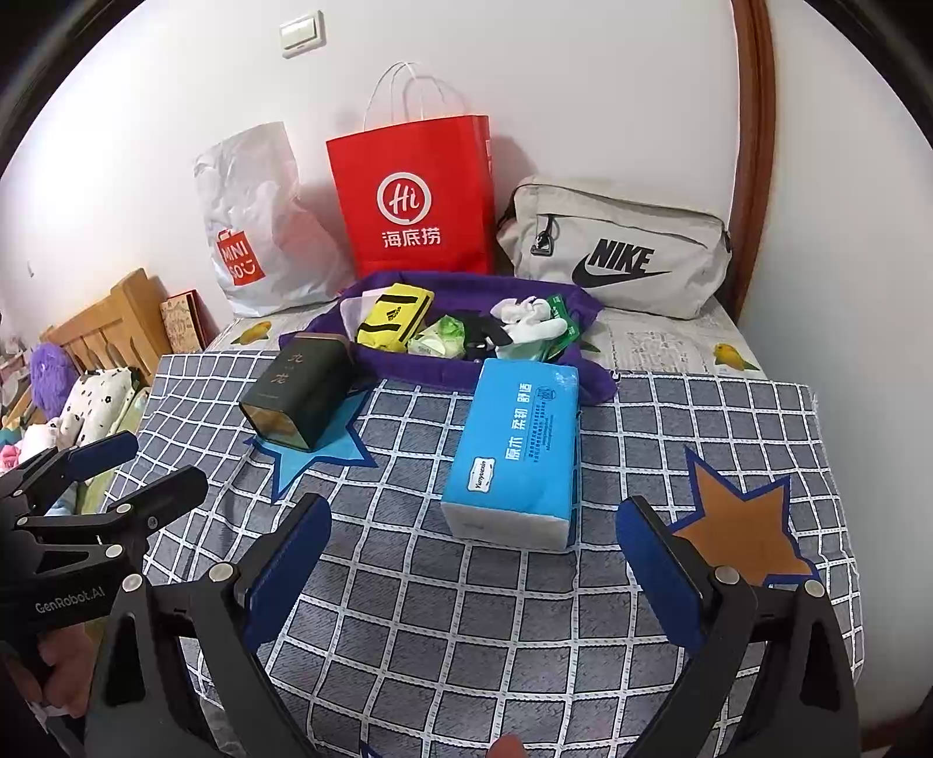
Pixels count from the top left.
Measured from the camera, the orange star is 23.3 centimetres away.
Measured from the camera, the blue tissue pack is 23.6 centimetres away.
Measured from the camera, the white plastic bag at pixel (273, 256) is 46.3 centimetres away.
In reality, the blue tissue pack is 8.4 centimetres wide.
